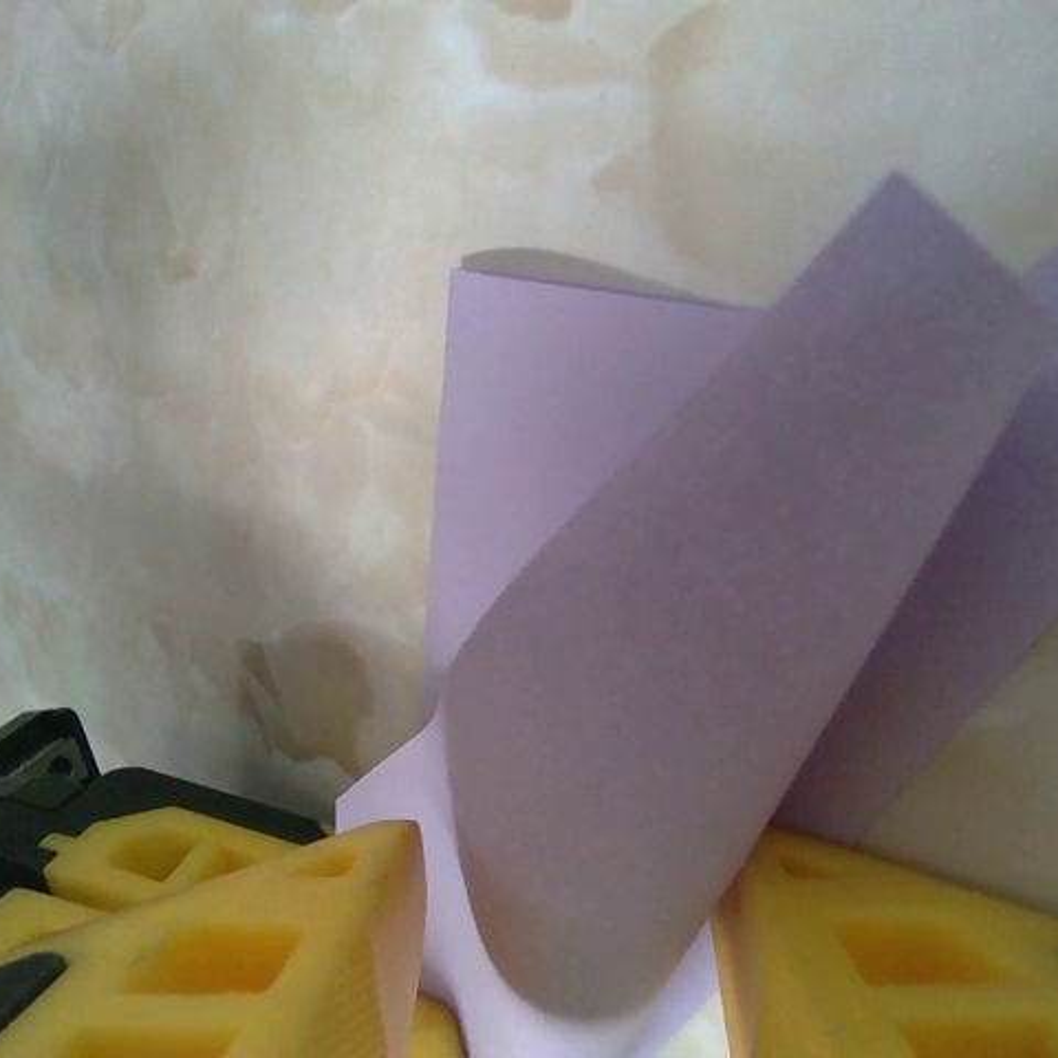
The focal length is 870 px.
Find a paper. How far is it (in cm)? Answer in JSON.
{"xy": [699, 501], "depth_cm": 7.6}
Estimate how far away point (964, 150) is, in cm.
6.7
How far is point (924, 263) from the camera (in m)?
0.07
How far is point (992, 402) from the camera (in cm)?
6.6
